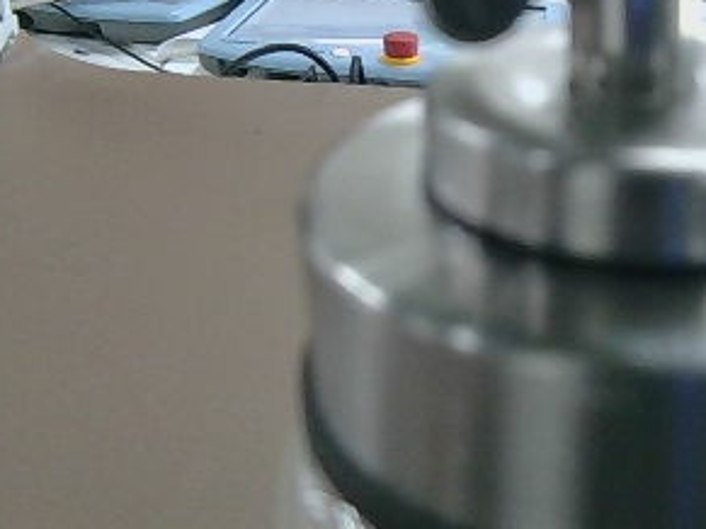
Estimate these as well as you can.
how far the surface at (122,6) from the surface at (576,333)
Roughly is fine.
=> 35 inches
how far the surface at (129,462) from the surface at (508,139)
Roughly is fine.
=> 8 inches
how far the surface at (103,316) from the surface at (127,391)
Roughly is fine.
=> 2 inches
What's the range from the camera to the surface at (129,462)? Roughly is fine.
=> 14 inches
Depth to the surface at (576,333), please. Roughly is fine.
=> 8 inches
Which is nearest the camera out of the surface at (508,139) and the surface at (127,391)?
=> the surface at (508,139)
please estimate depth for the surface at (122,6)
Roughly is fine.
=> 40 inches
